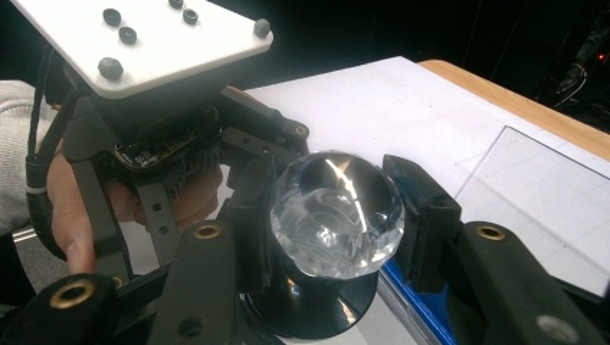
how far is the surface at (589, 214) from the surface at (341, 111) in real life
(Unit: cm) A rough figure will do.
28 cm
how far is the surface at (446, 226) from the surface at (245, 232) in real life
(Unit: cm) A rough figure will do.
5 cm
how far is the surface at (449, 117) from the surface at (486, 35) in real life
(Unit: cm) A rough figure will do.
113 cm
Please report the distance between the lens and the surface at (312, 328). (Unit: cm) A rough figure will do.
9 cm
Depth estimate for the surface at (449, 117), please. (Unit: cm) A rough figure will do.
41 cm
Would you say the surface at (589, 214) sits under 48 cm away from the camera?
yes
